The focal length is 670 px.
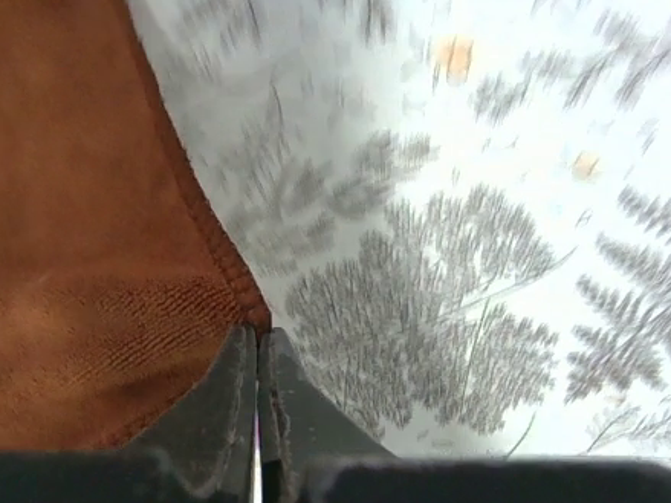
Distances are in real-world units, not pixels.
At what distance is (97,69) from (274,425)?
19.7 centimetres

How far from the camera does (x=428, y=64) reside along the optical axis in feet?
0.844

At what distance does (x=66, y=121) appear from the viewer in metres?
0.245

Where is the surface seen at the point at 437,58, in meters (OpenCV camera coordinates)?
(0.038, -0.073, 0.257)

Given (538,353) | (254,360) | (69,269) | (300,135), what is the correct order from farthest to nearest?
1. (538,353)
2. (300,135)
3. (69,269)
4. (254,360)

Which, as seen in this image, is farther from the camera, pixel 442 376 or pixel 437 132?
pixel 442 376

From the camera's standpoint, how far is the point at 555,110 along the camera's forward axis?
264 millimetres

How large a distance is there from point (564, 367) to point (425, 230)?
8.4 centimetres

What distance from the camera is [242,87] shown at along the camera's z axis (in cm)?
25.6

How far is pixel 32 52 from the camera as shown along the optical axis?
0.242 metres

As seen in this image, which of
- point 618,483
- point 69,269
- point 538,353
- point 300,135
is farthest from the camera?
point 538,353

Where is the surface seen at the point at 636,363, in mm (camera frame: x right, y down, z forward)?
(124, 47, 288)

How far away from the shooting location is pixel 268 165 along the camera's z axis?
0.865ft

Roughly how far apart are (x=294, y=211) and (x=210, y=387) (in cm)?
17.0

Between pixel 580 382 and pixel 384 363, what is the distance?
0.270ft

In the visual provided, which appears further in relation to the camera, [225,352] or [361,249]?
[361,249]

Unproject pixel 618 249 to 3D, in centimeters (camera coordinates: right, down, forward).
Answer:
(11.1, 0.0, 27.7)

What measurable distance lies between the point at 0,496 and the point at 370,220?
0.794 feet

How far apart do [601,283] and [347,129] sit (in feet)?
0.395

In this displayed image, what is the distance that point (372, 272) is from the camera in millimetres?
275

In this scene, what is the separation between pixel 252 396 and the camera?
0.337ft

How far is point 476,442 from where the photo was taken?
29.4 centimetres

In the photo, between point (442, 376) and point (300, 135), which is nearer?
point (300, 135)
